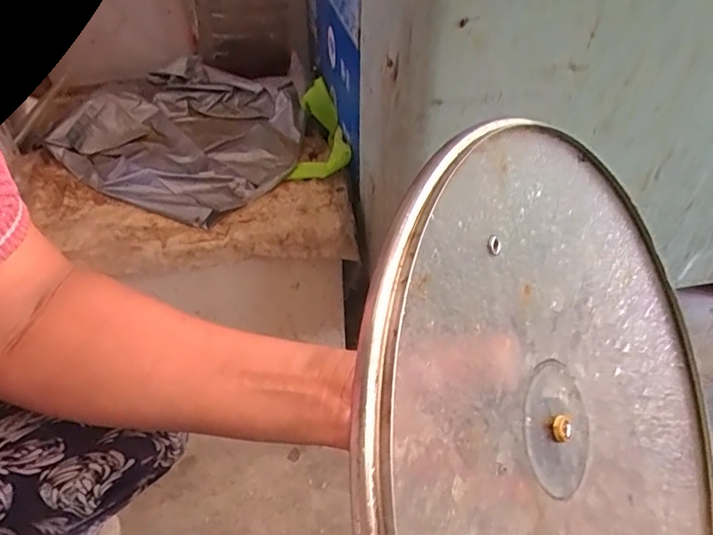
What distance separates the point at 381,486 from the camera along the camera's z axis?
15.4 centimetres

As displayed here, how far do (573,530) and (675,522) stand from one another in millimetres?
113

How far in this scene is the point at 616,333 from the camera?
346mm

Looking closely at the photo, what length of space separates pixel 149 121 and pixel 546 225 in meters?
0.552

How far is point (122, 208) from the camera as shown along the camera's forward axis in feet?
1.793

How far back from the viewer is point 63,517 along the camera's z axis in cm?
34.6

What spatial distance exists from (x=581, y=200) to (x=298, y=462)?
1.575 feet

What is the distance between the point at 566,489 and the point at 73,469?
297mm

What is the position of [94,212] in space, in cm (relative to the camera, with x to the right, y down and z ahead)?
(-28.1, -5.9, 55.2)

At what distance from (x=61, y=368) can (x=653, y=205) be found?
1.743 ft

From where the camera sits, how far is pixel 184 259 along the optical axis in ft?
1.640

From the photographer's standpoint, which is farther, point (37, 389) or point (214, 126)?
point (214, 126)

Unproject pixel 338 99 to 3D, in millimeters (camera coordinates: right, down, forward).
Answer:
(-22, -201, 619)

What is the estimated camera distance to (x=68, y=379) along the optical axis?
28.7cm

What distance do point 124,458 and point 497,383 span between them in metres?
0.246

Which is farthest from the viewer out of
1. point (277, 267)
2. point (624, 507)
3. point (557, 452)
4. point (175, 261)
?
point (277, 267)

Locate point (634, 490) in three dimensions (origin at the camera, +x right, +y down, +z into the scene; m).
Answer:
(0.173, 0.139, 0.321)

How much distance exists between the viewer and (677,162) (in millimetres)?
461

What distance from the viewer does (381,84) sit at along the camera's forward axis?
0.416 meters

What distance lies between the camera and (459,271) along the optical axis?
225mm

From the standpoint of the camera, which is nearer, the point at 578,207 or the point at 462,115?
the point at 578,207

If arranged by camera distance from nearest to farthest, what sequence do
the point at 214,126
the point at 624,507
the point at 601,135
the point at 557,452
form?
the point at 557,452, the point at 624,507, the point at 601,135, the point at 214,126

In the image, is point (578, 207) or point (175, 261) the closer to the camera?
point (578, 207)
